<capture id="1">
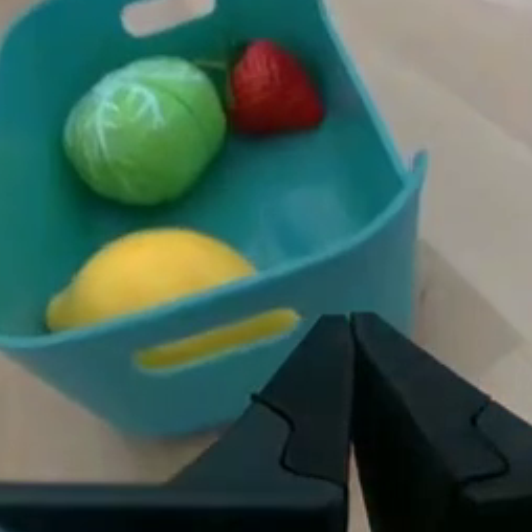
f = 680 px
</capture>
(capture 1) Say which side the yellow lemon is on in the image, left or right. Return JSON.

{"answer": "left"}

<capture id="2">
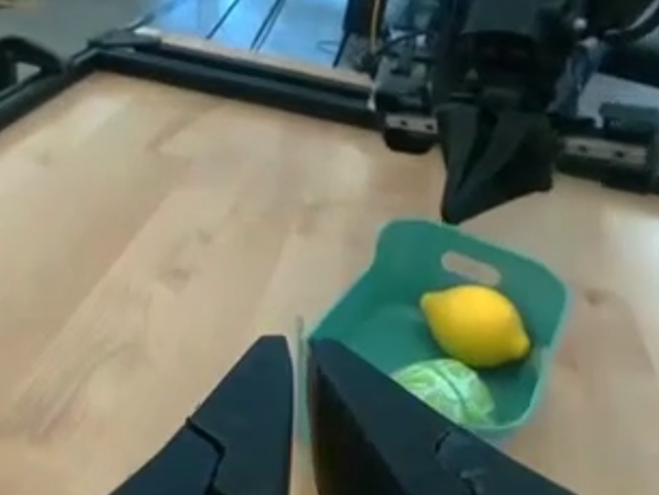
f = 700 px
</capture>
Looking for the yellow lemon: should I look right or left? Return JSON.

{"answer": "right"}

